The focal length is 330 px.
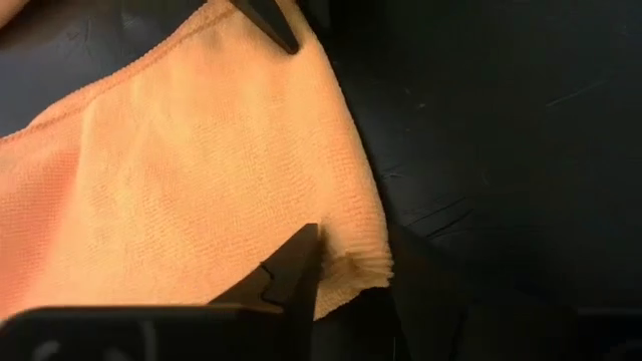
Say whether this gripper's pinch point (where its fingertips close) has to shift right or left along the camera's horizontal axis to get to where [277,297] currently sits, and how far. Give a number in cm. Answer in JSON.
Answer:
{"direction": "left", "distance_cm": 1.9}

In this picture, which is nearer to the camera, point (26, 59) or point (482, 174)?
point (482, 174)

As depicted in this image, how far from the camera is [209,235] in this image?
0.121m

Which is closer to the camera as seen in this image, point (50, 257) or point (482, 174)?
point (482, 174)

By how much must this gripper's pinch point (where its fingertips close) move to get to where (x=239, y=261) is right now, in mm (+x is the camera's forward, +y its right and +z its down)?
(4, -40, 8)

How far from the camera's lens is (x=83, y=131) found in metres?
0.161

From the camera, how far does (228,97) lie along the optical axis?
136 millimetres

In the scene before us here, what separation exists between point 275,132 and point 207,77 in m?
0.048

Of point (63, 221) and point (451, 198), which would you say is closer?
point (451, 198)

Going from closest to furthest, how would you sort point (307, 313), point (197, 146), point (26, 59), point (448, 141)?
point (307, 313) < point (448, 141) < point (197, 146) < point (26, 59)

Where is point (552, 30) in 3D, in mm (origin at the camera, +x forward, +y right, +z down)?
(97, 69, -46)

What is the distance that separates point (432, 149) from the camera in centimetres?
10.3

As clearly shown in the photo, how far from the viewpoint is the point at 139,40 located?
17.0 cm

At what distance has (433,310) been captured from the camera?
7.1 centimetres

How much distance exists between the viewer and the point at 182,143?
139mm

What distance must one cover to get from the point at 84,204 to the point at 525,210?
0.178m

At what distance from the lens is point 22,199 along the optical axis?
0.515 feet

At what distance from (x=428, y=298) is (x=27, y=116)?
248mm

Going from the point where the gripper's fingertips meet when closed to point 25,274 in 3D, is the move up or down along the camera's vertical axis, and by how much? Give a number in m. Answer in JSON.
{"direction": "down", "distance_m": 0.023}

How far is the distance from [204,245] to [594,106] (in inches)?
5.17

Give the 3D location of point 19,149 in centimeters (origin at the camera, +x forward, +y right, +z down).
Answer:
(16.6, -15.8, -1.8)

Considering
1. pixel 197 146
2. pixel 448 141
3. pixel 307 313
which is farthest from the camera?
pixel 197 146

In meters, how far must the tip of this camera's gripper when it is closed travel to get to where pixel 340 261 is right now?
0.013

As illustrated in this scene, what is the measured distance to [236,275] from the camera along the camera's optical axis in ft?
0.371

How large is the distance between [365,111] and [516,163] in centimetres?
5.0

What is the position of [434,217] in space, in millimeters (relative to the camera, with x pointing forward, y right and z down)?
(99, 34, 10)

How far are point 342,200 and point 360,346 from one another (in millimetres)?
45
